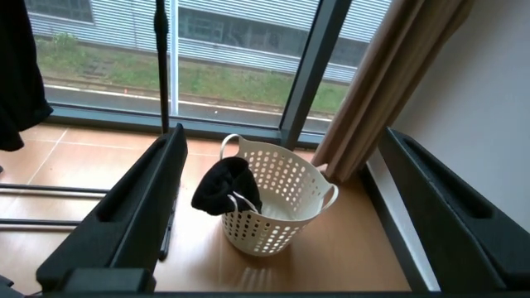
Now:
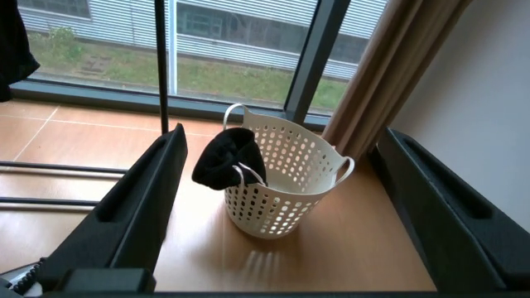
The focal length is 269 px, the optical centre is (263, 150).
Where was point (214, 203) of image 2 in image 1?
[211, 221]
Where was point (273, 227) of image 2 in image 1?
[265, 247]
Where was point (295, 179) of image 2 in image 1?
[287, 198]
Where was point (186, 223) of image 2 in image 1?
[186, 242]
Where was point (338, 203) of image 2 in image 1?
[328, 220]
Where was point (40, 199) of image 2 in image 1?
[52, 219]
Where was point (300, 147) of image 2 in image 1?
[291, 170]
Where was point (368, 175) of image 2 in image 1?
[358, 191]
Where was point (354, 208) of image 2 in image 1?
[341, 225]
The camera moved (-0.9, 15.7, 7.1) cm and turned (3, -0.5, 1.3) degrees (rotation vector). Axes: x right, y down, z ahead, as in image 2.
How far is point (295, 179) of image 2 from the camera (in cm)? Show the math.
Match in image 1: (287, 198)
Lens distortion: small
Without the rotation = (287, 198) rotated by (-3, 0.5, -1.3) degrees = (291, 212)
Shift in y = 212 − 179 = 33 px
Pixels from centre = 212 − 150 = 62 px
Depth = (focal length × move down − pixels from centre × move ahead) / shift = (269 × 15.7 − 62 × 7.1) / 33 = (4223.3 − 440.2) / 33 = 3783.1 / 33 = 114.6 cm
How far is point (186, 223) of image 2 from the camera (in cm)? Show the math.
Match in image 1: (186, 242)
Lens distortion: small
Without the rotation = (186, 242) rotated by (-3, 0.5, -1.3) degrees = (189, 260)
Shift in y = 260 − 223 = 37 px
Pixels from centre = 260 − 150 = 110 px
Depth = (focal length × move down − pixels from centre × move ahead) / shift = (269 × 15.7 − 110 × 7.1) / 37 = (4223.3 − 781) / 37 = 3442.3 / 37 = 93.0 cm
